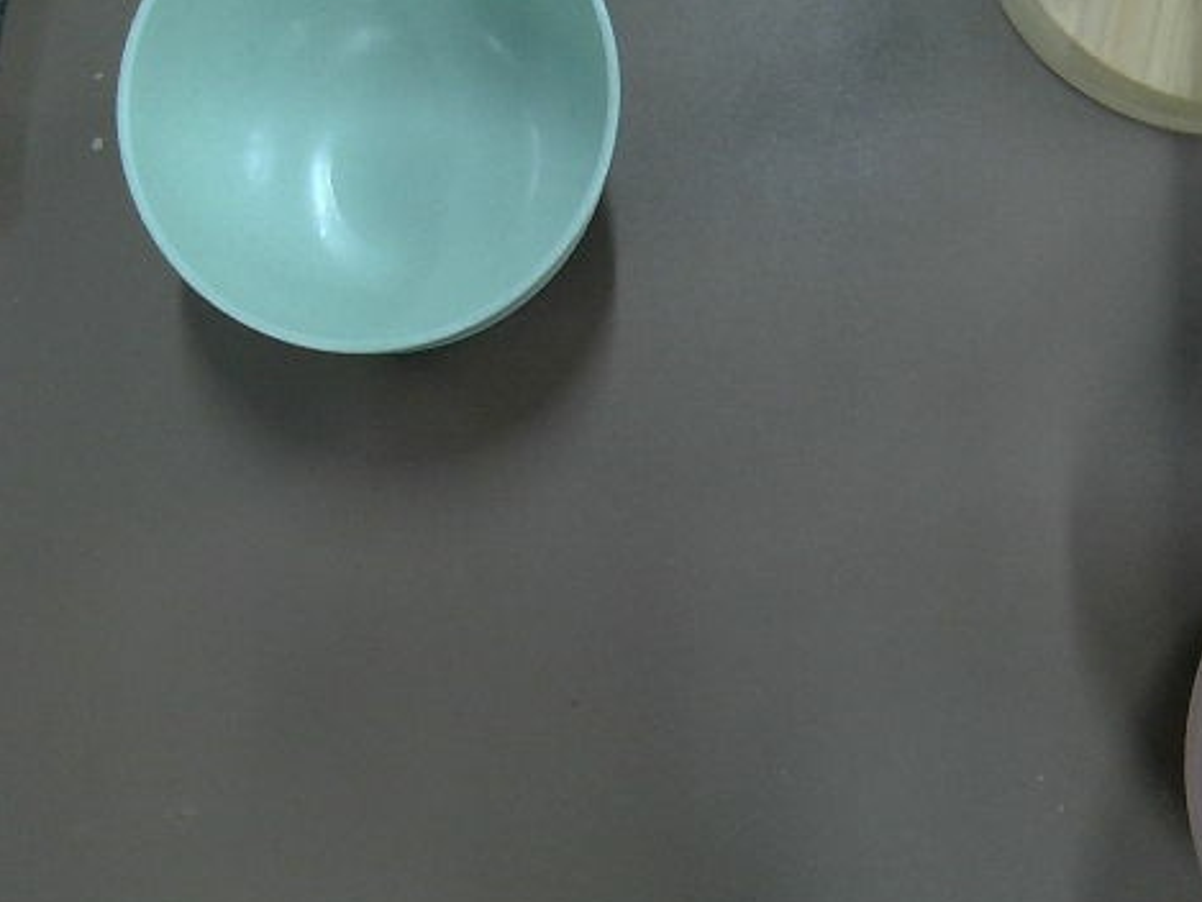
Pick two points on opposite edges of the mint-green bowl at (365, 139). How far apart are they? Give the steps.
Real span ≈ 13.1 cm
Edge pixels: (121, 153), (611, 153)
Apparent span = 611 - 121 = 490 px
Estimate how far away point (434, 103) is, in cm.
36.1
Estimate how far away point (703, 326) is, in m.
0.361
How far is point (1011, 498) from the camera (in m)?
0.353
